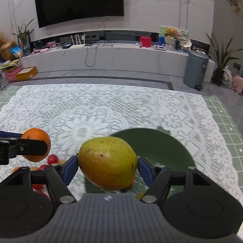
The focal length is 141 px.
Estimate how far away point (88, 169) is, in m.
0.125
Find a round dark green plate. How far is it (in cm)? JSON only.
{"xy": [163, 146], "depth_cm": 27.5}
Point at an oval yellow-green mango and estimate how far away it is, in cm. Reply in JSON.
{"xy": [108, 162], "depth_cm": 12.1}
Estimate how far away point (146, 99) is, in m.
0.491
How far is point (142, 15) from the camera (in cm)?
128.6
